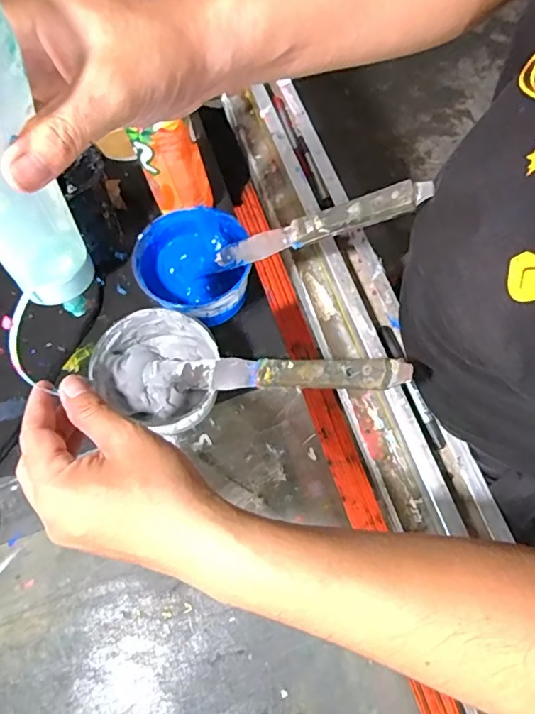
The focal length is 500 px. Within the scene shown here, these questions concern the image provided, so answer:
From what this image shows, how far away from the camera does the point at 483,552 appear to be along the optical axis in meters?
0.27

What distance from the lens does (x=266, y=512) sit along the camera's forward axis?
0.46m

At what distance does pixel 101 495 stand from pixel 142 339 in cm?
25.9

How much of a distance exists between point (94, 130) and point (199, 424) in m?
0.32

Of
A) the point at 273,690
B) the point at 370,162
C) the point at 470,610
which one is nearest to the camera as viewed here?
the point at 470,610

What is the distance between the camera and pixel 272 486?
1.549ft

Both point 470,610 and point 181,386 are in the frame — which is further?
point 181,386

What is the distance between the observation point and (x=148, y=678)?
0.42 meters

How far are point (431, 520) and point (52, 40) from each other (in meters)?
0.44

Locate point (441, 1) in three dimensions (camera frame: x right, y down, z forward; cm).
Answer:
(10.4, -21.2, 29.7)

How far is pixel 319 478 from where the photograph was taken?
474 millimetres

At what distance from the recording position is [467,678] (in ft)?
0.75

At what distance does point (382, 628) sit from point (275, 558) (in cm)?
6.0

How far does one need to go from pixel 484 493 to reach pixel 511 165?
27.9cm

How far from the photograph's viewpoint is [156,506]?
0.862 feet

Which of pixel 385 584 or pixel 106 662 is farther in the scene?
pixel 106 662

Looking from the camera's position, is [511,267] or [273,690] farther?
[273,690]

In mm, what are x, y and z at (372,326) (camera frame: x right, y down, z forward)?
(105, -31, 497)

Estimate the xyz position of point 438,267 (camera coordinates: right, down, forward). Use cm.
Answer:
(11.1, -5.9, 32.6)

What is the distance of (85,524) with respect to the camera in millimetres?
262

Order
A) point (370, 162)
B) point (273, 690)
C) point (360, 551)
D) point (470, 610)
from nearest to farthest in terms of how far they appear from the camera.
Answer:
1. point (470, 610)
2. point (360, 551)
3. point (273, 690)
4. point (370, 162)

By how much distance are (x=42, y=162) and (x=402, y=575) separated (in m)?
0.26

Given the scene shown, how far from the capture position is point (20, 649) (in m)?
0.43
